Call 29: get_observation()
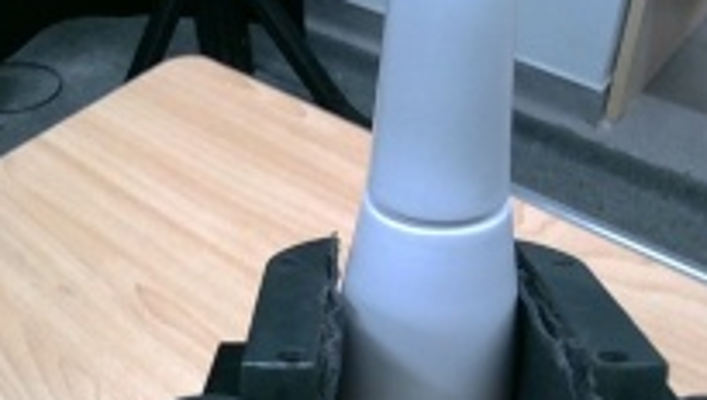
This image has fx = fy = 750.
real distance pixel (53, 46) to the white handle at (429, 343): 187 cm
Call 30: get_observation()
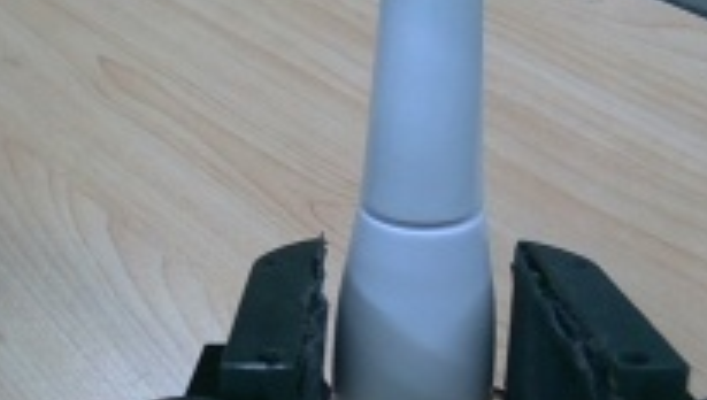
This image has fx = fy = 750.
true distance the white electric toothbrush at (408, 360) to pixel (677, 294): 19 cm
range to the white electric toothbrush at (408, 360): 9 cm
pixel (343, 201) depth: 27 cm
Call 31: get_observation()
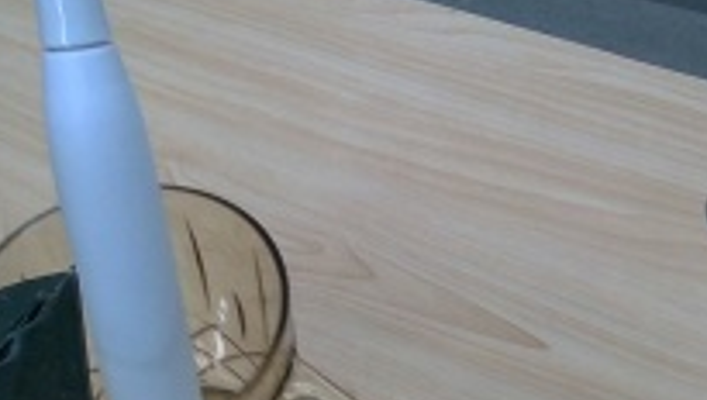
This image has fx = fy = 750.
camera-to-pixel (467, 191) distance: 33 cm
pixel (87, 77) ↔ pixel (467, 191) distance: 20 cm
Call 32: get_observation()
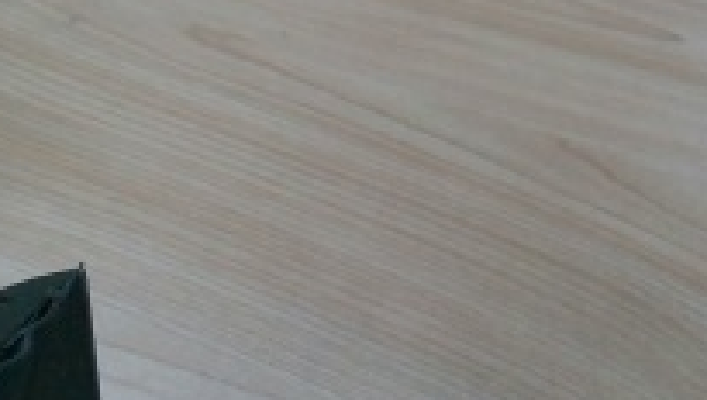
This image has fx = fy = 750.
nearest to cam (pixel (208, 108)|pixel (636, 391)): pixel (636, 391)
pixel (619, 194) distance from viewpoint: 20 cm
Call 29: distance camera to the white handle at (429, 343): 9 cm
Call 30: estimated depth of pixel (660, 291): 25 cm
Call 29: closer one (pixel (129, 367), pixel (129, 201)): pixel (129, 367)
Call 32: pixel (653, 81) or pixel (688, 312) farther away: pixel (653, 81)
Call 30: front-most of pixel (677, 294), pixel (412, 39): pixel (412, 39)
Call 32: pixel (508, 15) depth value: 24 cm
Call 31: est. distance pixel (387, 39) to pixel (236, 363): 22 cm
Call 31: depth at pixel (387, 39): 41 cm
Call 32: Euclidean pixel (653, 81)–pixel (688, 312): 8 cm
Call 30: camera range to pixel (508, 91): 31 cm
